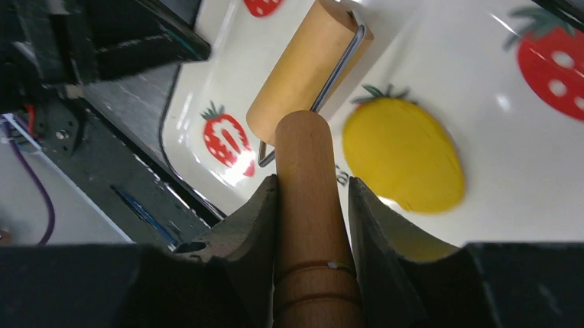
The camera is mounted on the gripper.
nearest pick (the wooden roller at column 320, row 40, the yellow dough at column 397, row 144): The wooden roller
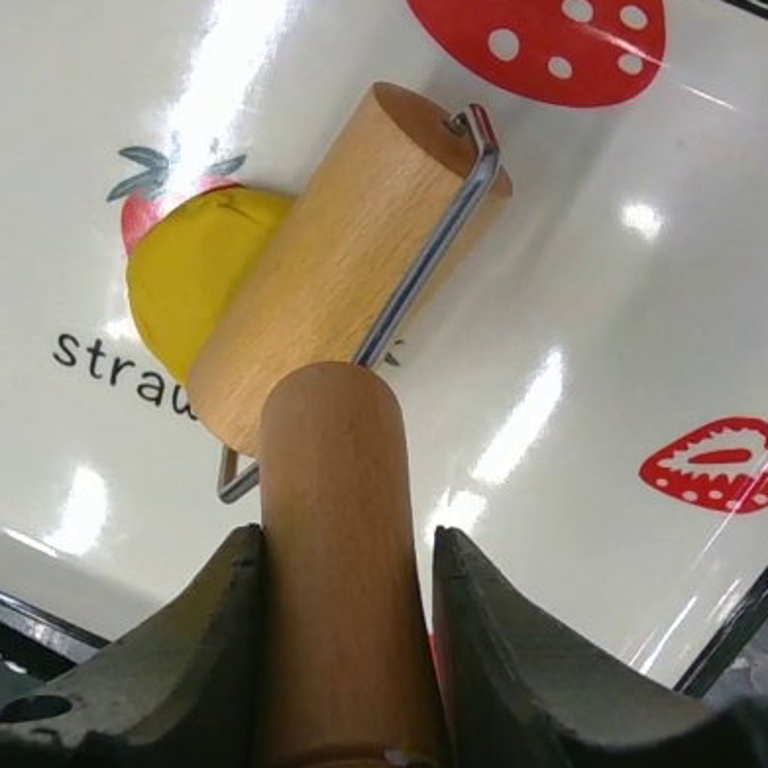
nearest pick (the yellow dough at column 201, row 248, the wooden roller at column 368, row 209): The wooden roller
